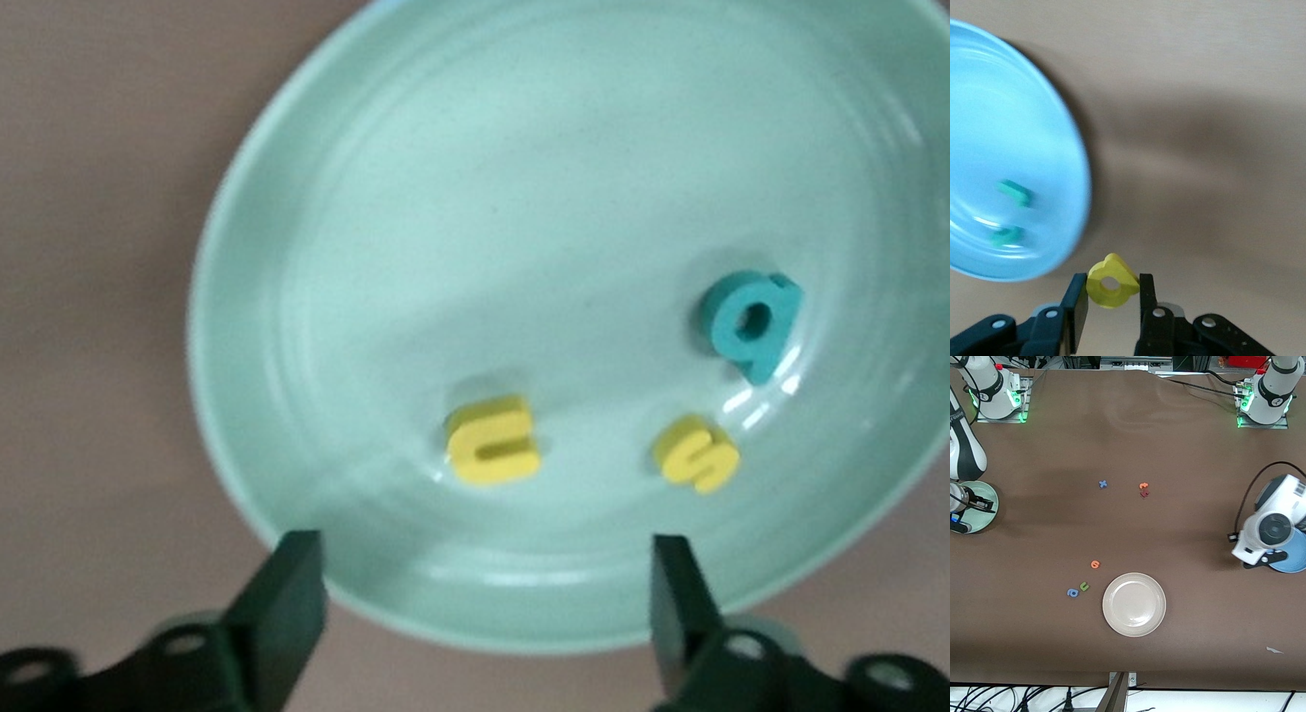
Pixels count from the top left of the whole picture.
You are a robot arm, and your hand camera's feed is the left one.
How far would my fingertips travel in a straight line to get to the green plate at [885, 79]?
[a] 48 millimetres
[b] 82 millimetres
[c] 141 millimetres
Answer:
[c]
